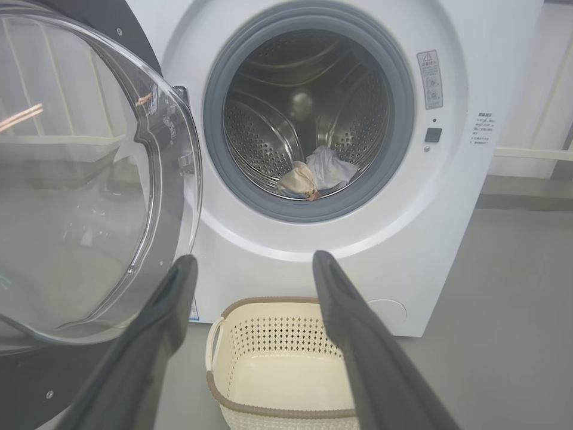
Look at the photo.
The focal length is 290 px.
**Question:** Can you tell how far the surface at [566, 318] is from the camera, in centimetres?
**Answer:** Roughly 73.2 cm.

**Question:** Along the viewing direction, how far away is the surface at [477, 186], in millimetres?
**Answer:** Roughly 476 mm.

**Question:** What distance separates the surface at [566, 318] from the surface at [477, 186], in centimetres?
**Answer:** Roughly 54.7 cm.

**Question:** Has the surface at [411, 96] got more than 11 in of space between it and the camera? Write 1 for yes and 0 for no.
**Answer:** 1

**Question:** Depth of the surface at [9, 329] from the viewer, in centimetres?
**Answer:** Roughly 20.1 cm.

